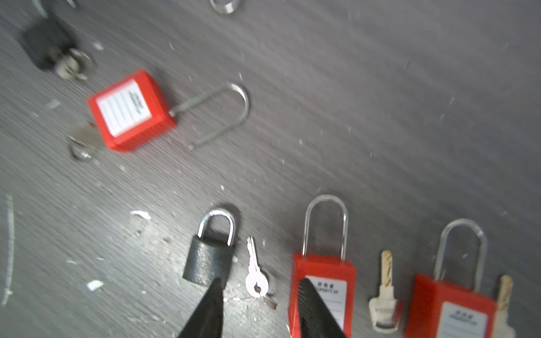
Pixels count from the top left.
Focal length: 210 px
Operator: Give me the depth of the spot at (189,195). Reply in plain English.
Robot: The spot at (189,195) has a depth from the camera of 0.156 meters.
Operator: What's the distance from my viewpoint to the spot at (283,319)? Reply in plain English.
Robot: From the viewpoint of this photo, the spot at (283,319) is 0.150 meters away.
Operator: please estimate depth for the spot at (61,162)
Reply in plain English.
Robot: The range from the camera to the spot at (61,162) is 0.158 meters.
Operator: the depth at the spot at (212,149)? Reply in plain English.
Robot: The distance from the camera to the spot at (212,149) is 0.159 meters.
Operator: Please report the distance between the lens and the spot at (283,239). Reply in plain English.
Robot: From the viewpoint of this photo, the spot at (283,239) is 0.154 meters away.
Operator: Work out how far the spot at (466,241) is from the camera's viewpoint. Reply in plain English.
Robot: From where the picture was taken, the spot at (466,241) is about 0.156 meters away.
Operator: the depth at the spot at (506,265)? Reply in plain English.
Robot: In camera coordinates, the spot at (506,265) has a depth of 0.155 meters.
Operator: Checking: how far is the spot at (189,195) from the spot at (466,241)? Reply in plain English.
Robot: From the spot at (189,195) to the spot at (466,241) it is 0.209 meters.
